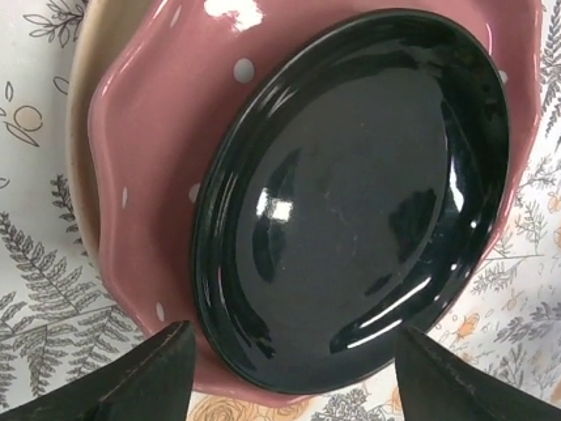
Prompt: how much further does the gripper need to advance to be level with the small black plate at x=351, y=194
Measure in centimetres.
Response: Approximately 6.3 cm.

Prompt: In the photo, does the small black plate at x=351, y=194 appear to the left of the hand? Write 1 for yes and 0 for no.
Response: 0

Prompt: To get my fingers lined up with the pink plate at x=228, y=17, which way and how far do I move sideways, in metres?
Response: For the pink plate at x=228, y=17: 0.019 m left.

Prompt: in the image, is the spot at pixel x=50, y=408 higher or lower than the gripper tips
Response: The spot at pixel x=50, y=408 is lower in the image.

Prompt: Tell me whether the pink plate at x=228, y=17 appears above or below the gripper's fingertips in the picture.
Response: The pink plate at x=228, y=17 appears above the gripper's fingertips in the picture.

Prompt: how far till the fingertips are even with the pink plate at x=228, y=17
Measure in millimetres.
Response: Approximately 69 mm.

